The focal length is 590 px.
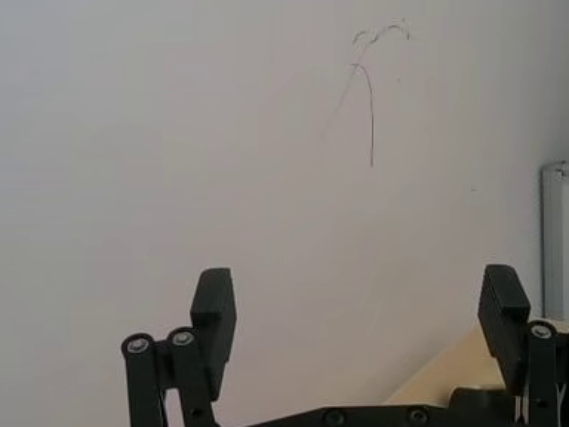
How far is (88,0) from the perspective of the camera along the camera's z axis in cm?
40.2

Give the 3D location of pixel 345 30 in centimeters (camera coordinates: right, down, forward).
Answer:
(6.1, -17.9, 57.7)

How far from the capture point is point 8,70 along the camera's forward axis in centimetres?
37.4

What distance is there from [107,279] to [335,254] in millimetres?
240

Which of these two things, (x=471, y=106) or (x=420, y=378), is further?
(x=471, y=106)

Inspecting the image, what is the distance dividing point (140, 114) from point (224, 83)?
0.080m

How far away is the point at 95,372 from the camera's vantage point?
42.8 centimetres

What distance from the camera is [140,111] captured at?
43.4cm

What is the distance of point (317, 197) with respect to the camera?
22.35 inches

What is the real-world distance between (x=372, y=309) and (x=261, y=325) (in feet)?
0.531

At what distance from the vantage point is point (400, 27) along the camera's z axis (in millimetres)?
637

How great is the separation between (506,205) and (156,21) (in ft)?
1.953

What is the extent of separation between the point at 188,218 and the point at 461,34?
0.455m

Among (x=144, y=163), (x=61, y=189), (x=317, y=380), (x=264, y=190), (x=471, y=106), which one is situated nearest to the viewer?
(x=61, y=189)

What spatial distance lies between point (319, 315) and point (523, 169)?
0.476 m

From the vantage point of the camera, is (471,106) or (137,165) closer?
(137,165)

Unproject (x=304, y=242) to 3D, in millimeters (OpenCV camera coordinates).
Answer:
(20, 28, 559)

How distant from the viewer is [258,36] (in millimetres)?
502

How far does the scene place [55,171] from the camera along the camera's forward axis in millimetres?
398

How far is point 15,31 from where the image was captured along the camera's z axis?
14.74 inches

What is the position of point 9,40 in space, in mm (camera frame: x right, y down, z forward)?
(-163, -103, 373)

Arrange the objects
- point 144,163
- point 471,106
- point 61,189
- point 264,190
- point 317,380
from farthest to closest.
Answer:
point 471,106, point 317,380, point 264,190, point 144,163, point 61,189
